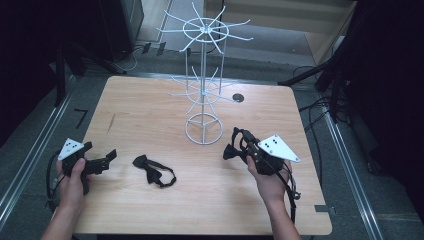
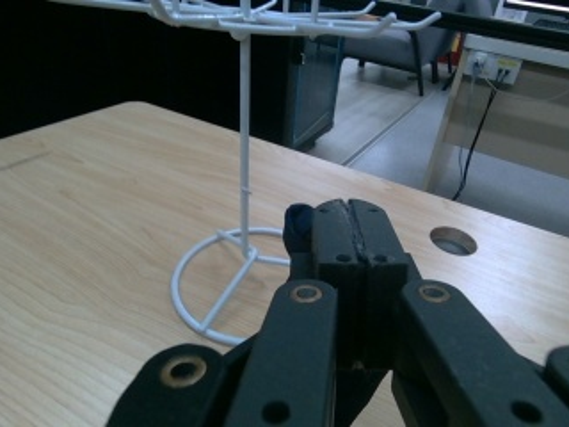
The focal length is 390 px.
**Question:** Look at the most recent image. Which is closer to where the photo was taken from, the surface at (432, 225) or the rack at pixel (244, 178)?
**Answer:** the rack at pixel (244, 178)

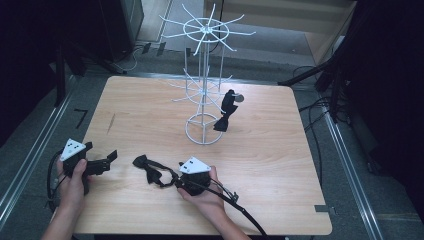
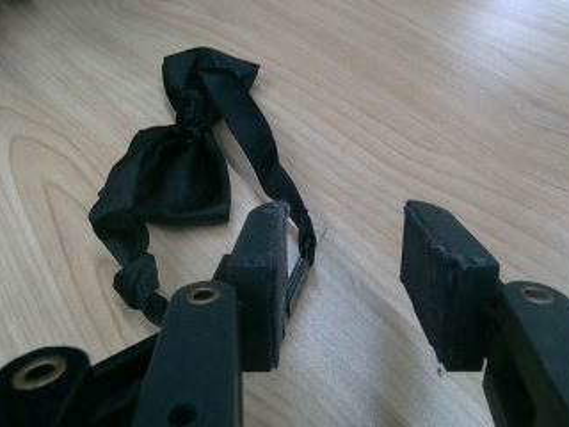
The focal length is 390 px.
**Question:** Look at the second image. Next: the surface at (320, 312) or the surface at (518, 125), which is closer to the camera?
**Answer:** the surface at (320, 312)

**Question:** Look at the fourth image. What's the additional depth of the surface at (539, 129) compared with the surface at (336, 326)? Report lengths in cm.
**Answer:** 4.7 centimeters

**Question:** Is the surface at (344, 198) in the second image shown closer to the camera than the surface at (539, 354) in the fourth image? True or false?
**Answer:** false

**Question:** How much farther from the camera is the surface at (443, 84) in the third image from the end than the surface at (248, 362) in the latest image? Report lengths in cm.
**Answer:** 320.8 centimeters

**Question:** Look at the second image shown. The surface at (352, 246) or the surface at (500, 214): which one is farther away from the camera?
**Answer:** the surface at (500, 214)

